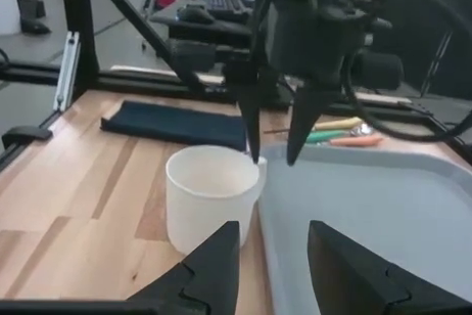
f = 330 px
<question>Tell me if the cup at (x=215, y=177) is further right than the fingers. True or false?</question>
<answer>false</answer>
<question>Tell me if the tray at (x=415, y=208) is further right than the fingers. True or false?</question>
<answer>true</answer>
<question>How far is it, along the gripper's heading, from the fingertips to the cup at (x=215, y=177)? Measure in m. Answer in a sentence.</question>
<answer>Along where the gripper points, the separation between its tips and the cup at (x=215, y=177) is 0.23 meters.</answer>
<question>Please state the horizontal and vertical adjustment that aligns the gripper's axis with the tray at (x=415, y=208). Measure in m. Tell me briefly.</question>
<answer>Go 0.23 meters right and 0.15 meters down.</answer>
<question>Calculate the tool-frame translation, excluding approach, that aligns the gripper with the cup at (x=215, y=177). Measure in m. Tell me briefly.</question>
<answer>It's 0.04 meters left and 0.07 meters down.</answer>
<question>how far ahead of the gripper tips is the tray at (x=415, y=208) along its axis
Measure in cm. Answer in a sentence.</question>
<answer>The approach depth from the fingertips to the tray at (x=415, y=208) is about 31 centimeters.</answer>
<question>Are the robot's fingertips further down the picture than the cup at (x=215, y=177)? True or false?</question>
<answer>True.</answer>
